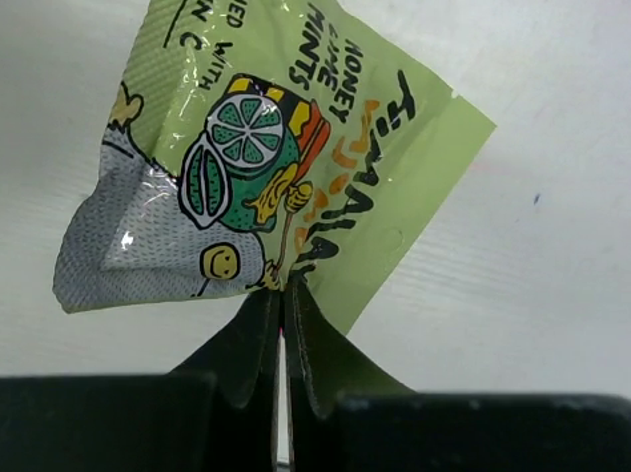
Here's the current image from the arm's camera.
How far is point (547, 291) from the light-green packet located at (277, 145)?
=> About 0.191 meters apart.
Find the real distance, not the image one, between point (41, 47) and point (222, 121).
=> Around 0.160 meters.
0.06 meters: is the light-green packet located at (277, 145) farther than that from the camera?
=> Yes.
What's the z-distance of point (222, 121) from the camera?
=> I'd say 0.115 meters.
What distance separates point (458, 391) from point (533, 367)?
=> Best guess: 0.264 meters.
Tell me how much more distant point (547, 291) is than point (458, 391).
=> Roughly 0.227 meters farther from the camera.
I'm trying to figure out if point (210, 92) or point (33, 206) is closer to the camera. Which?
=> Point (210, 92).
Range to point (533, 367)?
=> Somewhere near 0.272 meters.
